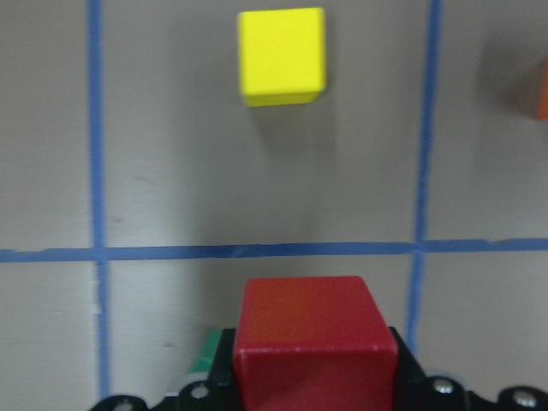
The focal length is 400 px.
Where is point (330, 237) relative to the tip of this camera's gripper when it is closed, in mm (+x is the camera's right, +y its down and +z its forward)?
(29, -33, 145)

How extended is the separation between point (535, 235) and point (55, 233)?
0.372 meters

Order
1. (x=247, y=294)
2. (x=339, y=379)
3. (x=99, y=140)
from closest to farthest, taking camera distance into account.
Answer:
1. (x=339, y=379)
2. (x=247, y=294)
3. (x=99, y=140)

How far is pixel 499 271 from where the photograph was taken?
313mm

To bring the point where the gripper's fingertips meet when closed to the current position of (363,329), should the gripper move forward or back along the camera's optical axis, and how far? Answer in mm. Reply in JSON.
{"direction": "back", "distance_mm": 32}

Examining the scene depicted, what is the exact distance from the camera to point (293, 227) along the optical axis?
0.998ft

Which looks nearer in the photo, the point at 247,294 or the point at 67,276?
the point at 247,294

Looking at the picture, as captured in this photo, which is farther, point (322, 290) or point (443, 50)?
point (443, 50)

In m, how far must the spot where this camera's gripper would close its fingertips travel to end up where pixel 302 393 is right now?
0.035

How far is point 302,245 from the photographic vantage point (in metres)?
0.306

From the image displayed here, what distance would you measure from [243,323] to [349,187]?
188 mm

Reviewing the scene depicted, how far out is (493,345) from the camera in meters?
0.320

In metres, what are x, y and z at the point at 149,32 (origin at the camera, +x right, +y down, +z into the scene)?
(-0.092, -0.124, 0.285)

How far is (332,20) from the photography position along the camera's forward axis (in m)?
0.290

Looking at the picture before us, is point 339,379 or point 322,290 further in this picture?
point 322,290

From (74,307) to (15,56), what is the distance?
0.628ft

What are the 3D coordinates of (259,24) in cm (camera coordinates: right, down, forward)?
(-1.2, -11.1, 24.5)

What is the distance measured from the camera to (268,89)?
0.813 feet

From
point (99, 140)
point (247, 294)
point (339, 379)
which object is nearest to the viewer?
point (339, 379)

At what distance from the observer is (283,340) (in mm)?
124

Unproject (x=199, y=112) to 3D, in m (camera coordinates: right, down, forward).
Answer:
(-0.057, -0.068, 0.292)

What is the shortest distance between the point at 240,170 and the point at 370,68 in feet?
0.403

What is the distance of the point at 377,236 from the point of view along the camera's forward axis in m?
0.307

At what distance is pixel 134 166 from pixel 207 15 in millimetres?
121

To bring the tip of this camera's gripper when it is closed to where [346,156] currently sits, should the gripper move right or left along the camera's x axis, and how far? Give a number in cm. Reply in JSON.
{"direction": "right", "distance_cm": 4.0}

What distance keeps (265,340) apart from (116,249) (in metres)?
0.214

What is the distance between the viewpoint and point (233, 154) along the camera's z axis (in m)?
0.297
